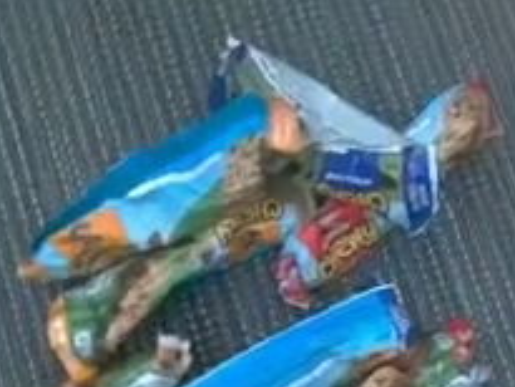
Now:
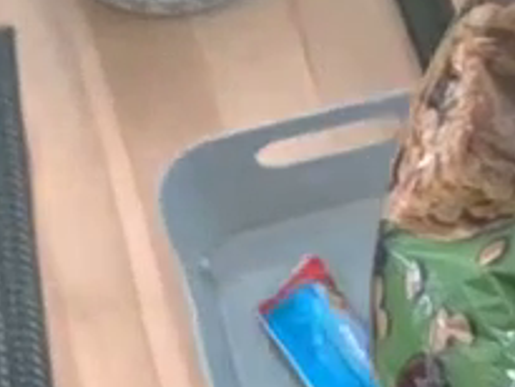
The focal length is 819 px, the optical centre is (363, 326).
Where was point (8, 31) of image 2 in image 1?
out of view
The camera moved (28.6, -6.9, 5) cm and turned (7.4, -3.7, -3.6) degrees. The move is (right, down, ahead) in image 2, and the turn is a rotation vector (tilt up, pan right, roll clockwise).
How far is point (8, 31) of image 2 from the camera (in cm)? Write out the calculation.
Match in image 1: out of view, so can't triangulate
Estimated depth: about 39.6 cm
